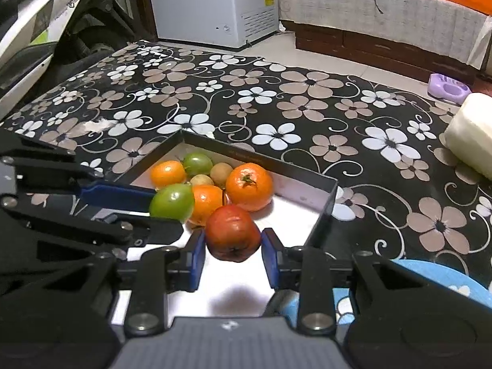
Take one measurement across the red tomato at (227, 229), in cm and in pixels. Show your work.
Actual span ≈ 2.9 cm
Opposite edges: (215, 210), (246, 259)
Span in pixels = √((246 - 215)² + (259 - 210)²) = 58 px
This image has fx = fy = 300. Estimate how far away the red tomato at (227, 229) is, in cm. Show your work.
Depth = focal length × actual span / span in pixels = 300 × 2.9 / 58 = 15.0 cm
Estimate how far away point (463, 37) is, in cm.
106.2
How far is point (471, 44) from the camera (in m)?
1.053
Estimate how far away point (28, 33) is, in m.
0.824
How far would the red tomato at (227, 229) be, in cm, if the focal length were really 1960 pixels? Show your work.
Depth = focal length × actual span / span in pixels = 1960 × 2.9 / 58 = 98.0 cm
